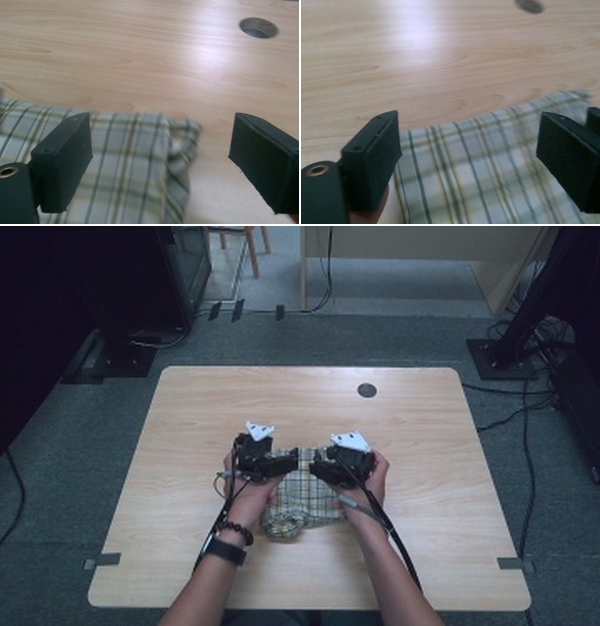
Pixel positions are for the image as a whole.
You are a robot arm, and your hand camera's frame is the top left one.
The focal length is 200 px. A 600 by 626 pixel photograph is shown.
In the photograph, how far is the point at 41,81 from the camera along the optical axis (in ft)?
0.680

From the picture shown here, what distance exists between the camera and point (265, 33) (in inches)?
10.38

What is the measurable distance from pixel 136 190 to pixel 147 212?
1.7 cm

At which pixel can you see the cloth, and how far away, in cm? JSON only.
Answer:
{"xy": [126, 154], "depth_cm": 16.1}

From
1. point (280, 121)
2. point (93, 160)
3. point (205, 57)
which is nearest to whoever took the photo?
point (93, 160)

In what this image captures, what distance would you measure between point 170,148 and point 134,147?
2.9 centimetres

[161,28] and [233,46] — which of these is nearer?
[233,46]

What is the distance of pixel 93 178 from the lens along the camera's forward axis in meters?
0.149

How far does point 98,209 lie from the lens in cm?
13.4

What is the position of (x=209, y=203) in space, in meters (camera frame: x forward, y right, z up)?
(0.142, 0.042, -0.064)

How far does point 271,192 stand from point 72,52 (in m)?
0.233

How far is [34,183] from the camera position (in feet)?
0.204

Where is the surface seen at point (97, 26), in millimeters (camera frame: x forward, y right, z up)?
(268, -69, 114)

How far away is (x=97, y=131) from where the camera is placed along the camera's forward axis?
0.173 metres

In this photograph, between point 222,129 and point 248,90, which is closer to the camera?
point 222,129

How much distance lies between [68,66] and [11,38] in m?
0.099

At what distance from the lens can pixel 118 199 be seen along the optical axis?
139 mm

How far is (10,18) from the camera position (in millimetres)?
276
